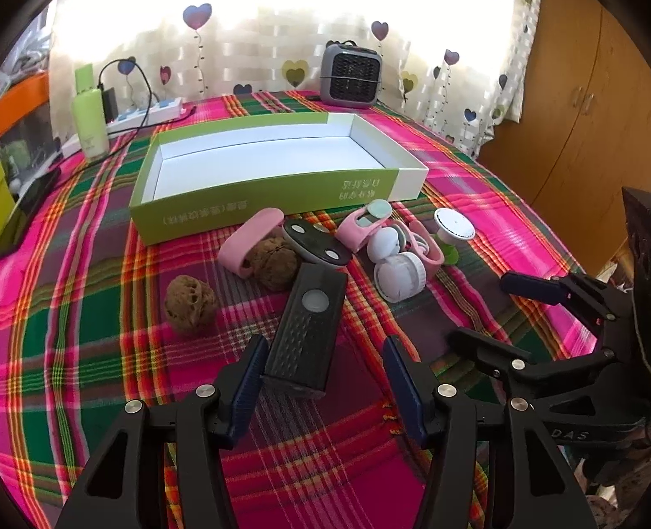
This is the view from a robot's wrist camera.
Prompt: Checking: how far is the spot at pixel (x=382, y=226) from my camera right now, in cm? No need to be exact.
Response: Approx. 17 cm.

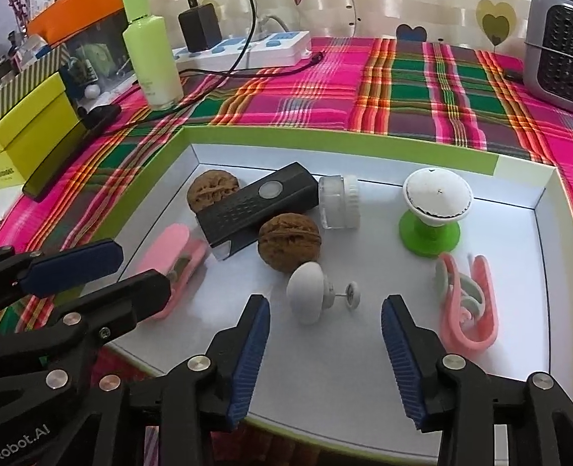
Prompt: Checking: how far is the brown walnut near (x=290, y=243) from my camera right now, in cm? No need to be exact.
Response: Approx. 14 cm.

